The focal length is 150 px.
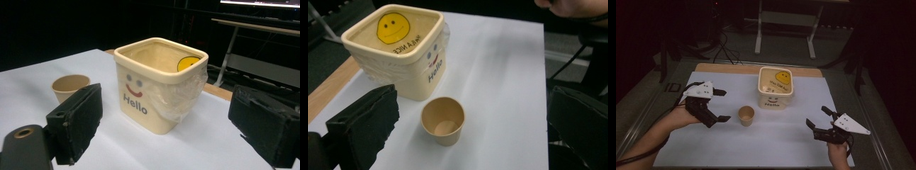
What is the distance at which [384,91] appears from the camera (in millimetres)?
79

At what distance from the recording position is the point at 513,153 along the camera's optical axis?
288 millimetres

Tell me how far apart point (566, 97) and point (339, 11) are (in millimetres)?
2710

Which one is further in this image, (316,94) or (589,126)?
(316,94)

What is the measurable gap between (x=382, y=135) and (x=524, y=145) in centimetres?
29.1

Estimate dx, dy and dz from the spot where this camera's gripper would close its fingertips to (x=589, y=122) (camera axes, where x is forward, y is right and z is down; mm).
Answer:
(-48, 47, 9)

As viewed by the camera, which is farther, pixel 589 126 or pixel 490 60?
pixel 490 60

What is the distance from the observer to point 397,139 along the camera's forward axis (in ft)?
1.026

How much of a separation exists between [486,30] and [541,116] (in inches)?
13.08

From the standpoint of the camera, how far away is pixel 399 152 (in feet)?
0.974

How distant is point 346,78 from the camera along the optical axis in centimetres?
44.7

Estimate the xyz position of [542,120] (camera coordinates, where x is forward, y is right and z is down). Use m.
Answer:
(0.326, 0.180, 0.076)

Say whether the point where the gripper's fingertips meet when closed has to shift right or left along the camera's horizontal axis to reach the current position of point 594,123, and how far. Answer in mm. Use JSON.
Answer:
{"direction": "right", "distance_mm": 47}

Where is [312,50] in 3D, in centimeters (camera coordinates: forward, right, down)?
(154.0, -146.8, -34.9)

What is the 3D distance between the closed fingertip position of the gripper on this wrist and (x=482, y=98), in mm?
257

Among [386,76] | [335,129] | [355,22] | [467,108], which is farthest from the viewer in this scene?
[355,22]

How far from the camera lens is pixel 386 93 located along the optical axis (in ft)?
0.264

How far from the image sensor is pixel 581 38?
392 mm

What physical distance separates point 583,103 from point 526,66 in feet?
1.256

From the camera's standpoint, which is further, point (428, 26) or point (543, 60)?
point (543, 60)

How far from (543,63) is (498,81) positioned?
0.483ft

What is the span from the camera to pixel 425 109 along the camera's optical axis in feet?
0.875

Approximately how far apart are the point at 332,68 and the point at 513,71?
5.230ft

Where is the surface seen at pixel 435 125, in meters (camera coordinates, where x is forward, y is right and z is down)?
(0.319, -0.048, 0.084)

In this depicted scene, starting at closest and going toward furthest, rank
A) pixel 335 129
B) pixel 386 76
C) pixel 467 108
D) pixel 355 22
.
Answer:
pixel 335 129 < pixel 386 76 < pixel 467 108 < pixel 355 22

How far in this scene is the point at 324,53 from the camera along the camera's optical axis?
150.8cm

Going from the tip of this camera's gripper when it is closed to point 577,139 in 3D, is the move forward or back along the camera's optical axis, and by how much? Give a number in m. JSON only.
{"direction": "back", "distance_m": 0.042}
